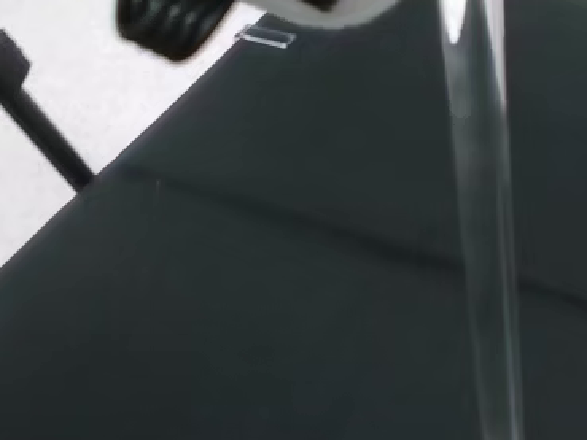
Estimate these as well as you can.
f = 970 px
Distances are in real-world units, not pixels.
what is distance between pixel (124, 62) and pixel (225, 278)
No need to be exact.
173cm
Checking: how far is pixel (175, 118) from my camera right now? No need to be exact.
73cm
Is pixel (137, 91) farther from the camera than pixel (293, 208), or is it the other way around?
pixel (137, 91)
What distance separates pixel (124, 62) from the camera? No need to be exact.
224cm
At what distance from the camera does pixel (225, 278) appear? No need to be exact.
59cm
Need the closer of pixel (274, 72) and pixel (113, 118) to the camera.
pixel (274, 72)
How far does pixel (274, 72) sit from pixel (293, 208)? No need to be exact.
17cm
